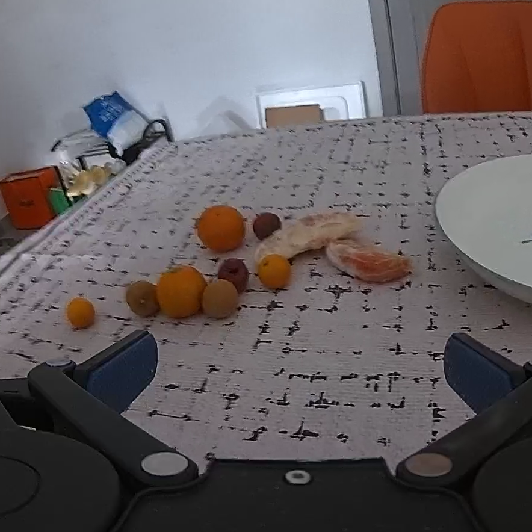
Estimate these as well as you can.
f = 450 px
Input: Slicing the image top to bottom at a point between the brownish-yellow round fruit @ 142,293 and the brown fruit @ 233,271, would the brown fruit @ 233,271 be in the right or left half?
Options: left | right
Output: right
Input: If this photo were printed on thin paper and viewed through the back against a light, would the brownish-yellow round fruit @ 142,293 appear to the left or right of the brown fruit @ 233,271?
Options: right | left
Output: right
